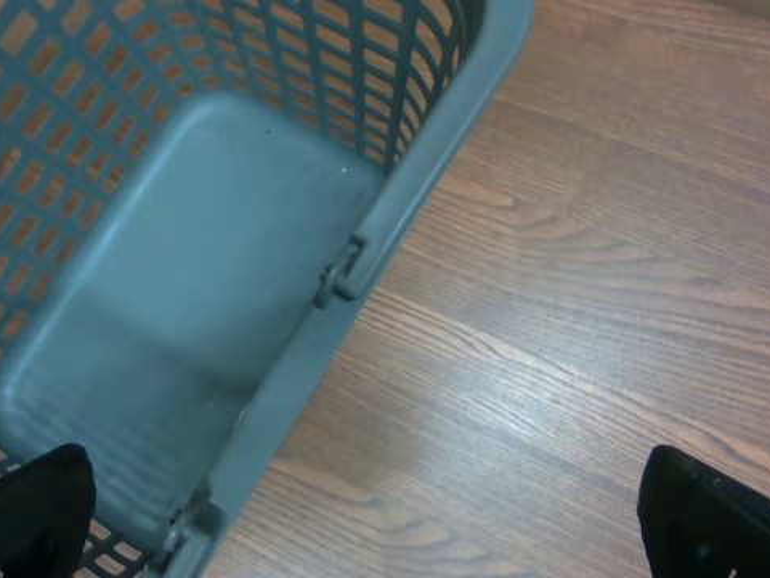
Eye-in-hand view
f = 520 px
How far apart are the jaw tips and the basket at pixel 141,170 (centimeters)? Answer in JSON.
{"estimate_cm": 44.4}

